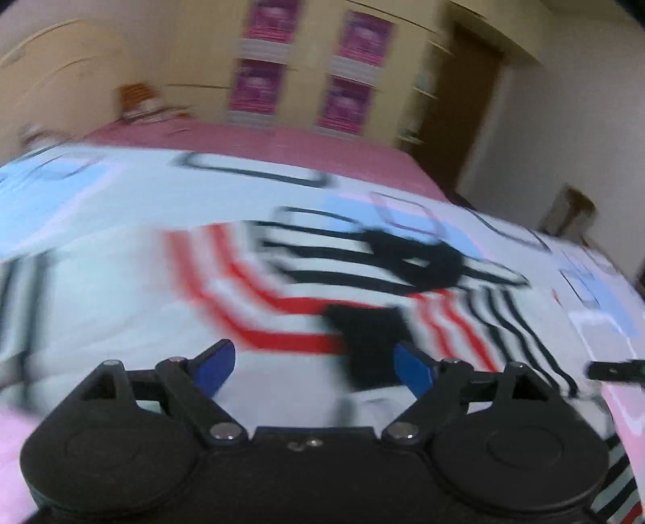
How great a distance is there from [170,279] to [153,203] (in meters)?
0.137

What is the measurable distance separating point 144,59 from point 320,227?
6.598 ft

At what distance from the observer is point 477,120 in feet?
8.958

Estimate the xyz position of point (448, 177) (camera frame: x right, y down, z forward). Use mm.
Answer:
(1563, -1150, 3176)

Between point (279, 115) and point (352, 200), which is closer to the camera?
point (352, 200)

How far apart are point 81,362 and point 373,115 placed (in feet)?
8.711

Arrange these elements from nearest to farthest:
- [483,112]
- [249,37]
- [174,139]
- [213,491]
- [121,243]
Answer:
[213,491] < [121,243] < [174,139] < [249,37] < [483,112]

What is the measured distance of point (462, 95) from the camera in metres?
2.532

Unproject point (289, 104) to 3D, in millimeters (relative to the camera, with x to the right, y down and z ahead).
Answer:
(-219, -1383, 2158)

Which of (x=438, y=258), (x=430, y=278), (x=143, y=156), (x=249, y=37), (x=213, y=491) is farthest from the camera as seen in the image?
(x=249, y=37)

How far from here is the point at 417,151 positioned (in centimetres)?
292.2

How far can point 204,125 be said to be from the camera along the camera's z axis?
5.438 ft

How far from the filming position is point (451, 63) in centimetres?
228.8

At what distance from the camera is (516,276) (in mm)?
372

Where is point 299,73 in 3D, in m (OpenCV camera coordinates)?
(-0.132, -1.597, 2.003)

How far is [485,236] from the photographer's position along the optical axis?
0.484 m

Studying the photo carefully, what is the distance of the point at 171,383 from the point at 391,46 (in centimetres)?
271.1

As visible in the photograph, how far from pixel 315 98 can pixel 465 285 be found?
2341mm

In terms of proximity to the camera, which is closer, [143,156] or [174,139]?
[143,156]

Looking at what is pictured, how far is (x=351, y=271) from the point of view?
284 mm

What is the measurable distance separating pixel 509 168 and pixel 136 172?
129.49 inches

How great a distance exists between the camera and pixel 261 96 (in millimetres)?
2084

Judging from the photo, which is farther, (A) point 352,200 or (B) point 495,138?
(B) point 495,138
